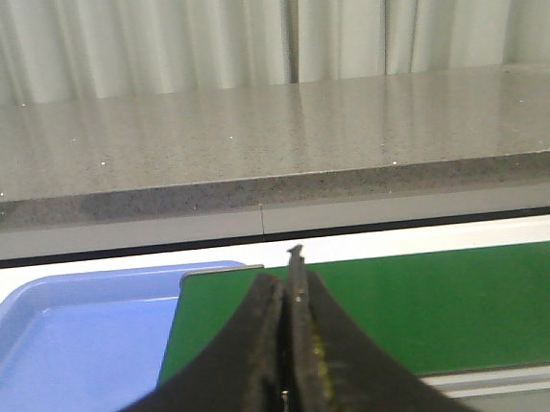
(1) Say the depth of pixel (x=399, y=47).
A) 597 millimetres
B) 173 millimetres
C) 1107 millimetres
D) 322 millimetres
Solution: C
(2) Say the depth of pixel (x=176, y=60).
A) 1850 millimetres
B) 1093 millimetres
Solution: B
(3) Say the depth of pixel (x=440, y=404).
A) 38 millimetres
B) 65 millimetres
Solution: B
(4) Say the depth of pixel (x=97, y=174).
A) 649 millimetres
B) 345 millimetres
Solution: A
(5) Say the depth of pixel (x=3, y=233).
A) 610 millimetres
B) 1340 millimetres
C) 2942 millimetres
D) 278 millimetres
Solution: A
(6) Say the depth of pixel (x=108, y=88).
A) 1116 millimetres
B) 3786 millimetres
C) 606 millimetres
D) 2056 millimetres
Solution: A
